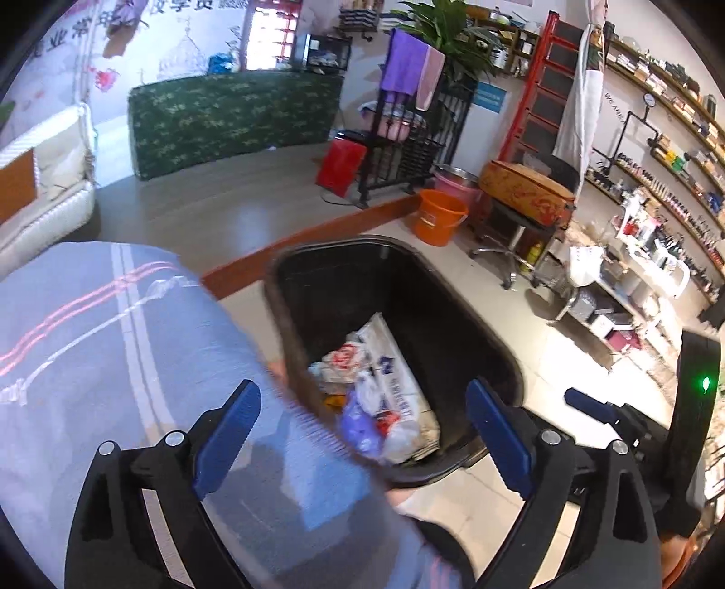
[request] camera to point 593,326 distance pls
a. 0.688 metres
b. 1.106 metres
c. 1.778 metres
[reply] b.
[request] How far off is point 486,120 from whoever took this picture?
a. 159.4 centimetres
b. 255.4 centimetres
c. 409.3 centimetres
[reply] a.
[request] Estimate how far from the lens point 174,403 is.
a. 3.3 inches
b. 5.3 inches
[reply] b.
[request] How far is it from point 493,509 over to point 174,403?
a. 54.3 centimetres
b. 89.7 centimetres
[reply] b.
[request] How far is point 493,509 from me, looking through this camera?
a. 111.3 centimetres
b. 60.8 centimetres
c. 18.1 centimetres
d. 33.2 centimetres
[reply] b.
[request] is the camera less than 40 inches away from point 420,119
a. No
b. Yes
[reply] a.
